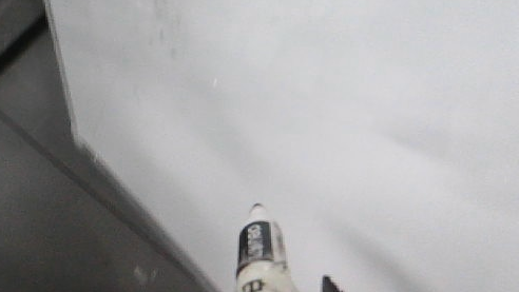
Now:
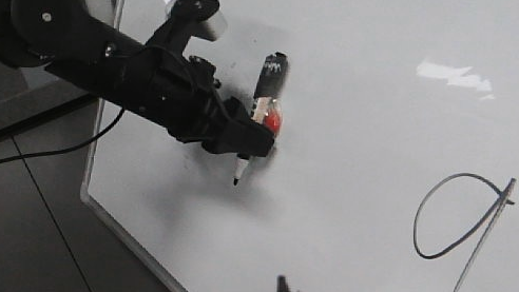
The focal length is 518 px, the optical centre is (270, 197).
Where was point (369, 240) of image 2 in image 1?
[332, 199]
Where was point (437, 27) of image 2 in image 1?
out of view
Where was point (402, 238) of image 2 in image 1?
[369, 197]
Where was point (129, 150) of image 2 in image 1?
[87, 88]
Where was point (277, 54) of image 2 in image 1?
out of view
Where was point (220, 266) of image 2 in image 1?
[199, 221]
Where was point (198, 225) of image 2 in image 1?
[167, 174]
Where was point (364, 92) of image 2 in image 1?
out of view
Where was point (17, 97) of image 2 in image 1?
out of view
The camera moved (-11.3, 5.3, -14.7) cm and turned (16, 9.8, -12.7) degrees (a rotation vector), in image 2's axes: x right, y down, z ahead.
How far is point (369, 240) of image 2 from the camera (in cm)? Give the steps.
Same point in image 1: (332, 199)
Lens distortion: small
Without the rotation = (332, 199) rotated by (-16, -9.8, 12.7) degrees = (225, 351)
Disparity in x = 225 - 369 = -144 px
Pixels from centre = 225 - 270 = -45 px
Depth = (focal length × move right - pixels from centre × move ahead) / disparity = (518 × (-11.3) - (-45) × (-14.7)) / (-144) = (-5853.4 - 661.5) / (-144) = -6514.9 / (-144) = 45.2 cm
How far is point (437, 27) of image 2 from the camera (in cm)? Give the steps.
Same point in image 1: out of view, so can't triangulate
Depth ≈ 40.4 cm
